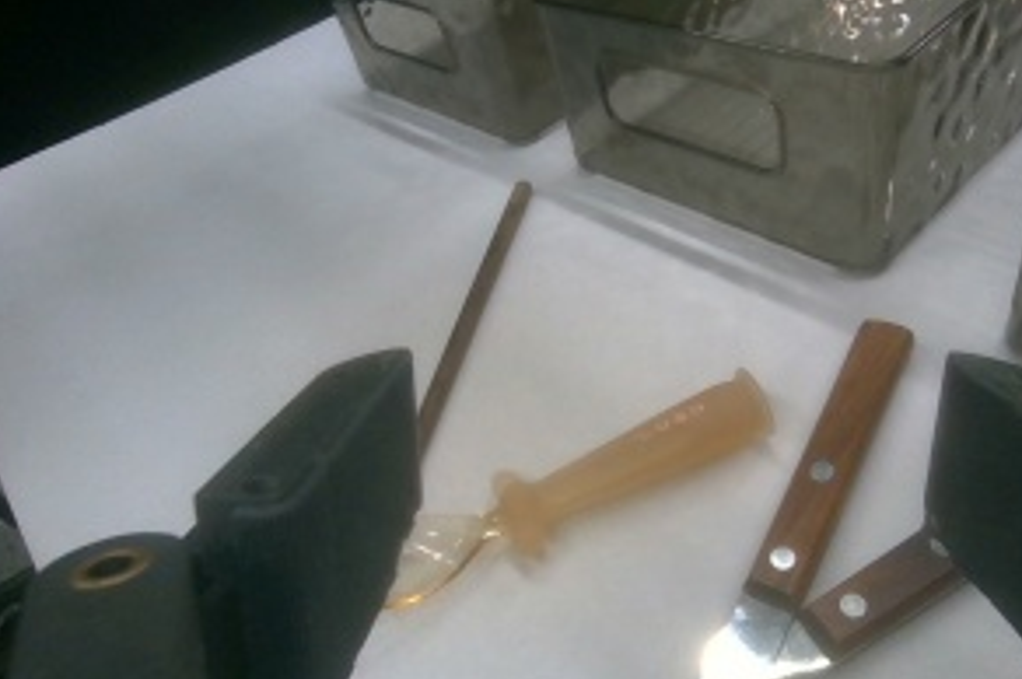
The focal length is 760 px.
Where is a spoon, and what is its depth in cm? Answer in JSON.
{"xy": [715, 421], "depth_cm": 21.5}
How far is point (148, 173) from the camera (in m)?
0.421
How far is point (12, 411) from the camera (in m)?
0.294
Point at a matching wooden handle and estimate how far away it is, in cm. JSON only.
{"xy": [789, 561], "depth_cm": 17.9}
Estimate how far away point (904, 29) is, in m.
0.378
